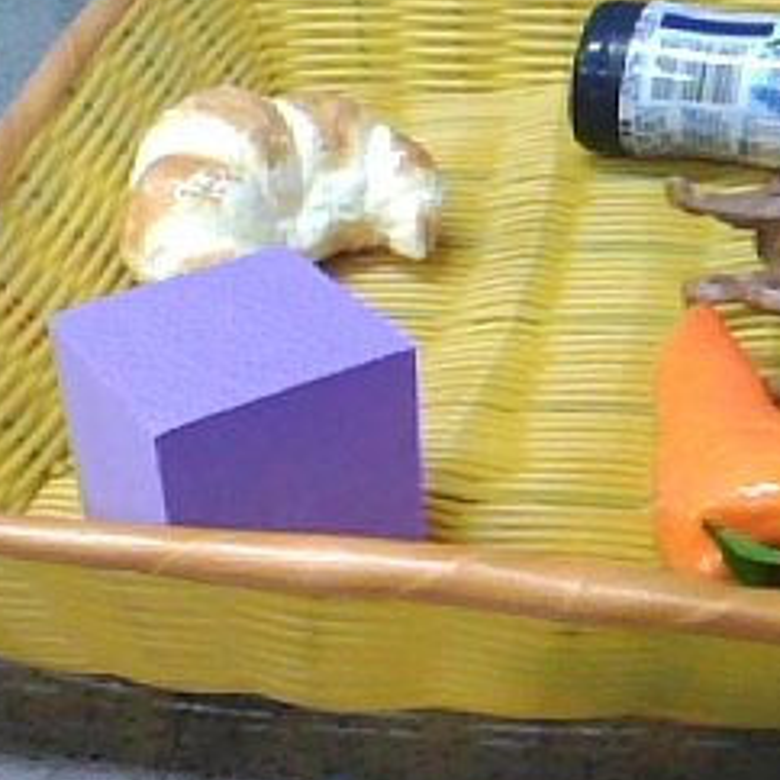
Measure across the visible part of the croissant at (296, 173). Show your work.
Real span ≈ 9.2 cm
Endpoints: (131, 186), (433, 163)
Apparent span = √((433 − 131)² + (186 − 163)²) = 303 px
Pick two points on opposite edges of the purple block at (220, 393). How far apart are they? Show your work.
Real span ≈ 7.6 cm
Endpoints: (66, 393), (417, 393)
Apparent span = 417 − 66 = 351 px
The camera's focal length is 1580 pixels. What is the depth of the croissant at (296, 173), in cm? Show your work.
Depth = focal length × real span / apparent span = 1580 × 9.2 / 303 = 48.0 cm
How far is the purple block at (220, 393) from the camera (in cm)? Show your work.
Depth = focal length × real span / apparent span = 1580 × 7.6 / 351 = 34.2 cm
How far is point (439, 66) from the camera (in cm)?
58.2
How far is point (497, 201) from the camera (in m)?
0.52
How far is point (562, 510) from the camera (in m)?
0.38
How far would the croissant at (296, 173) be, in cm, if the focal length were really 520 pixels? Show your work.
Depth = focal length × real span / apparent span = 520 × 9.2 / 303 = 15.8 cm
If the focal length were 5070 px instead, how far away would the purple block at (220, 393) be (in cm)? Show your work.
Depth = focal length × real span / apparent span = 5070 × 7.6 / 351 = 109.8 cm
